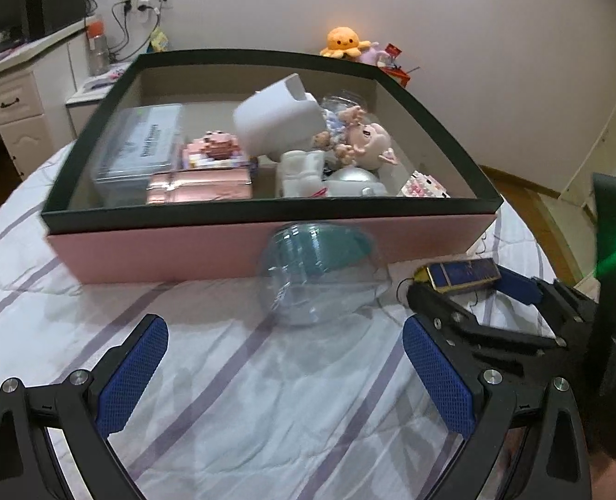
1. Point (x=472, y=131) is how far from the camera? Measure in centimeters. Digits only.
151.1
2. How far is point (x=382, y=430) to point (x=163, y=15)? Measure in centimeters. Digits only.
143.4
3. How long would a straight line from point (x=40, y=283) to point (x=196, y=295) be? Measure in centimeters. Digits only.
10.6
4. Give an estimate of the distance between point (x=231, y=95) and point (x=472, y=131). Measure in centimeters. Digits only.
179.5
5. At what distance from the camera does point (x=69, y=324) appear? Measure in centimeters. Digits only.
11.2
